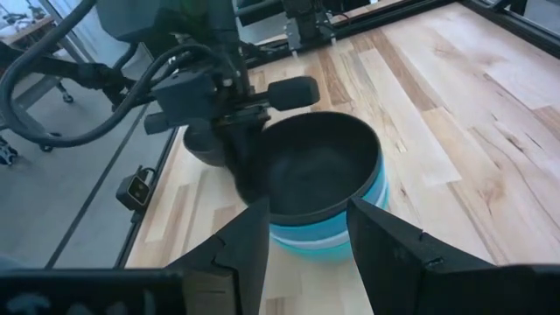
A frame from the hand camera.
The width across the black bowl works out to 0.15 m.
